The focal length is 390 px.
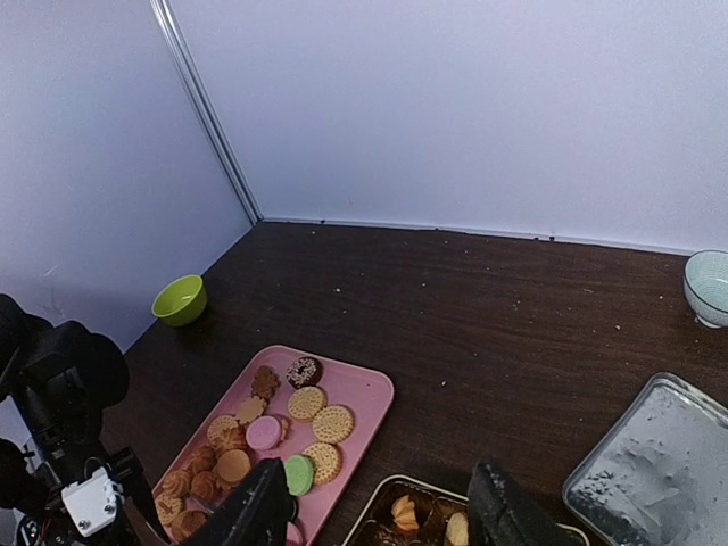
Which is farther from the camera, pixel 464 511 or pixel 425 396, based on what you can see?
pixel 425 396

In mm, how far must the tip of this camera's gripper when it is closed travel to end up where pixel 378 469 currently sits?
304

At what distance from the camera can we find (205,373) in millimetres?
540

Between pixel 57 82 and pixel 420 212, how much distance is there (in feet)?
2.441

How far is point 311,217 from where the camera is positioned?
2.806 feet

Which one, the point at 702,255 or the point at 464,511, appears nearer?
the point at 464,511

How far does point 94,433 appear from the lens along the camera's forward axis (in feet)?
0.805

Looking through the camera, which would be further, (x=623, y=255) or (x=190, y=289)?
(x=190, y=289)

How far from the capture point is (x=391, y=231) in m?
0.703

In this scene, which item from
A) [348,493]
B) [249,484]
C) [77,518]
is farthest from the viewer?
[348,493]

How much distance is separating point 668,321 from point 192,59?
0.994 m

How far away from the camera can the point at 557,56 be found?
16.04 inches

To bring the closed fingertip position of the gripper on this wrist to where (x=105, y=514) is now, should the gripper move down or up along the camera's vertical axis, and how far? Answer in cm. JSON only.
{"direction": "down", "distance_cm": 11.7}

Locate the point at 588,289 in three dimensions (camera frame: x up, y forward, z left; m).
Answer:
(-0.026, 0.459, -0.293)

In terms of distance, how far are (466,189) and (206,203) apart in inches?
23.13

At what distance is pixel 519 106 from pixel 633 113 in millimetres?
162

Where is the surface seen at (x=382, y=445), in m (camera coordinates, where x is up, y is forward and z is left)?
(-0.185, 0.379, -0.014)

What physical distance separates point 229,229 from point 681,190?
92.8cm

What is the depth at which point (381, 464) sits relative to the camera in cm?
36.1

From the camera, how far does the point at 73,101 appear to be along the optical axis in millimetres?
533

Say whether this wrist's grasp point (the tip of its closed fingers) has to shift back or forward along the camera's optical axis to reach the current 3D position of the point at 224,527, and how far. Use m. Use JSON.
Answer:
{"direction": "back", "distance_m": 0.034}

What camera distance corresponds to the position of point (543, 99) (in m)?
0.456

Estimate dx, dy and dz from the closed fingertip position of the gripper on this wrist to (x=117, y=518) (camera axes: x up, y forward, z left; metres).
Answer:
(-0.117, 0.096, 0.176)

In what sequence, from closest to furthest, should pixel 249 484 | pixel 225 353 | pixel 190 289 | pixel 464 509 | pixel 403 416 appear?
pixel 249 484
pixel 464 509
pixel 403 416
pixel 225 353
pixel 190 289

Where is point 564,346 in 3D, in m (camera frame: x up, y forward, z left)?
(-0.089, 0.406, -0.228)

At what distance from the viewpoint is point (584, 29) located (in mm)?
366

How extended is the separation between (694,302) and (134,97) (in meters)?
0.992
